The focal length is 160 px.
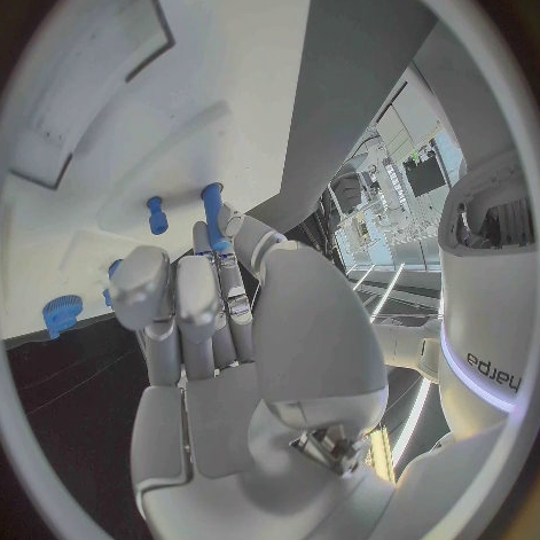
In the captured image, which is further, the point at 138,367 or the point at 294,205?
the point at 138,367

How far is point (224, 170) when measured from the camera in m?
0.120

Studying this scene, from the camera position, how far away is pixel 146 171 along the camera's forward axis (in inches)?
2.73

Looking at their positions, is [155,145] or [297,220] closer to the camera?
[155,145]

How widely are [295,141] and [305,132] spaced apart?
14 mm

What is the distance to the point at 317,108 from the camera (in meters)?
0.108

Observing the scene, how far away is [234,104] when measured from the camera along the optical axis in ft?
0.236

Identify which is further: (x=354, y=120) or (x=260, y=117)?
(x=354, y=120)

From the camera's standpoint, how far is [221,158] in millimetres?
106

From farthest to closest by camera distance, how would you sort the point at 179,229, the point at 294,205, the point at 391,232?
the point at 391,232 > the point at 294,205 > the point at 179,229

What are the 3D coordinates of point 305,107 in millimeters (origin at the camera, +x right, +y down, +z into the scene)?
(31, -110, 102)

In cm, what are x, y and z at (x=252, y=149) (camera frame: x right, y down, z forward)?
(-1.4, -8.3, 11.8)

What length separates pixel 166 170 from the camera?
80 millimetres

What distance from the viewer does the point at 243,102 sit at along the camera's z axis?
0.074 meters

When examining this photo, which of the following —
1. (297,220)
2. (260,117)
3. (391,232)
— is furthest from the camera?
(391,232)

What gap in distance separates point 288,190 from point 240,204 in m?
0.102

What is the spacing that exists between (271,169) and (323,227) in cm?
61.4

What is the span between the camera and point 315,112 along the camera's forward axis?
0.371 ft

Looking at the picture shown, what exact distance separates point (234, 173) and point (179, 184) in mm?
53

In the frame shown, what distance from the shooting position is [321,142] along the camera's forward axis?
165 millimetres

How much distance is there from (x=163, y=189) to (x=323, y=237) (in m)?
0.710

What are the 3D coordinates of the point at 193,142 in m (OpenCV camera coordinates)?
(-0.047, -0.063, 0.077)

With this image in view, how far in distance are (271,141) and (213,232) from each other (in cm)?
8.3
